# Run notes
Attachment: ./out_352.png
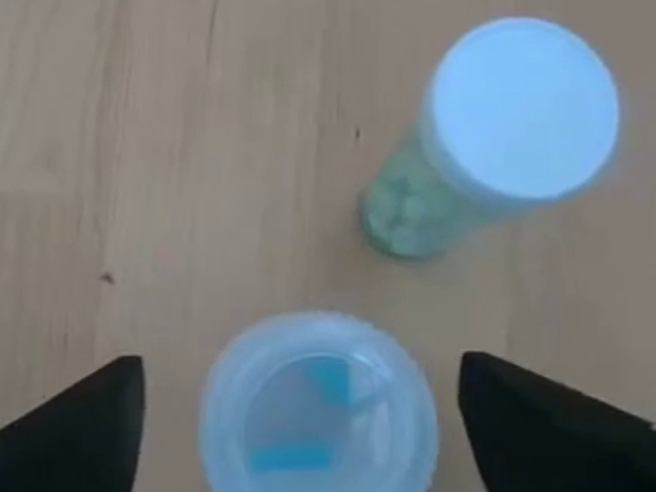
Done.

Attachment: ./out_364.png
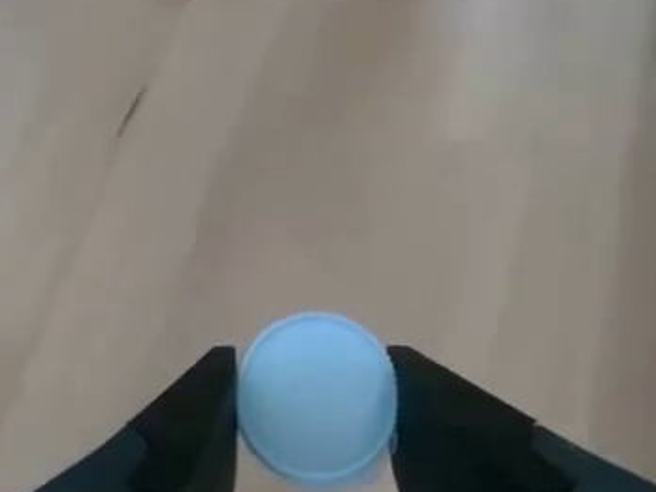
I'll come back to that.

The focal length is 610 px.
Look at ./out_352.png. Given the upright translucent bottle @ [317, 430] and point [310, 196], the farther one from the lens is point [310, 196].
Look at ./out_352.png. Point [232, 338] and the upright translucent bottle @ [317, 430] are 2.5 inches apart.
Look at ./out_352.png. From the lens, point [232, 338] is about 5.4 inches away.
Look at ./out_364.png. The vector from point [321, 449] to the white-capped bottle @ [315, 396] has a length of 0.3 inches.
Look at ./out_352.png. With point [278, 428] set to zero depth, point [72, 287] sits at 2.3 inches.
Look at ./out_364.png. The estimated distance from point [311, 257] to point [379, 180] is 2.1 inches.
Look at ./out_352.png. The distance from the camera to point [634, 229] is 6.0 inches.
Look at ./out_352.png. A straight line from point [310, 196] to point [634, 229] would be 3.0 inches long.
